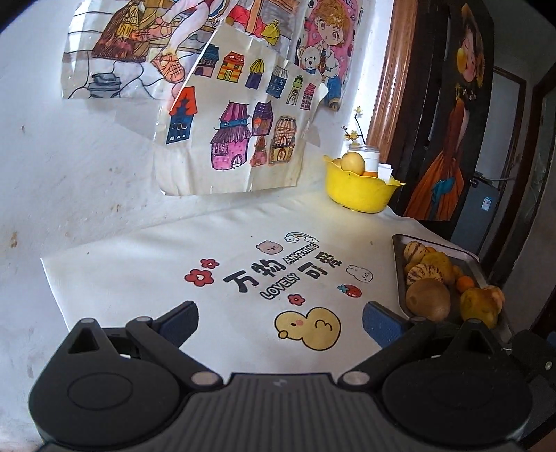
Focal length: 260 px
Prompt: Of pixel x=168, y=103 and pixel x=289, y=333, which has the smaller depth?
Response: pixel x=289, y=333

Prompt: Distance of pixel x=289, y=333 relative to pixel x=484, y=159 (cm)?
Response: 253.0 centimeters

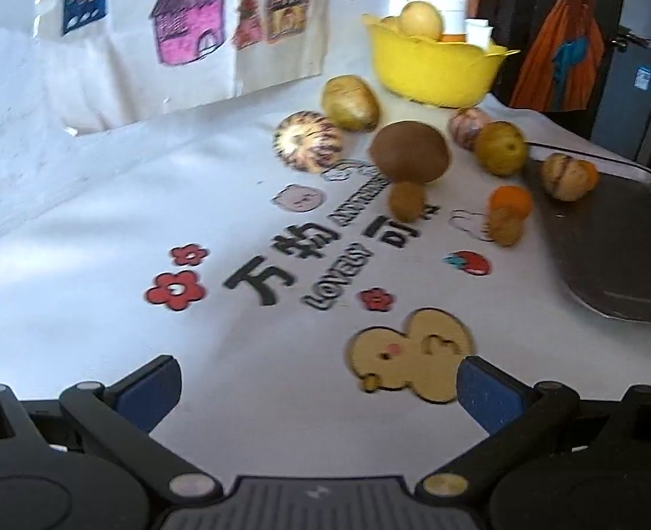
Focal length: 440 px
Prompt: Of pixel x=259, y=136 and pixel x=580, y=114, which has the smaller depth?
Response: pixel x=259, y=136

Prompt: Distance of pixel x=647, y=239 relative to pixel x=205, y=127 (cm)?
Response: 42.0 centimeters

